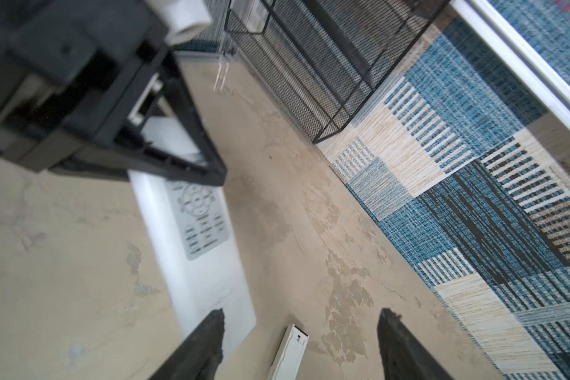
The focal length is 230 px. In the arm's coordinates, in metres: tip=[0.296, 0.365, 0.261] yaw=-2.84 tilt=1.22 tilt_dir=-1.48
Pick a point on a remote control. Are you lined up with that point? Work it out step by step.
Remote control: at (198, 222)
Spot straight below the gripper: (193, 372)
Offset right in the image ≈ -0.047 m (measured in the arm's xy plane; from this camera angle, the point appears right of the landing spot)
Offset up in the image ≈ 0.061 m
Image right, in the arm's axes = (cos(yaw), sin(yaw)) = (cos(-2.84), sin(-2.84)) = (-0.955, -0.297)
Image up, in the arm's axes = (-sin(yaw), cos(yaw)) = (0.297, -0.955)
Move = offset right × image right + offset up × image up = -0.047 × (-0.955, -0.297) + 0.061 × (0.297, -0.955) = (0.063, -0.044) m
Goal = tip + move = (0.296, 0.365) + (0.063, -0.044) = (0.359, 0.321) m
Distance to move = √(0.063² + (-0.044)²) = 0.077 m
Lined up (within 0.02 m)? 0.077 ≥ 0.02, so no
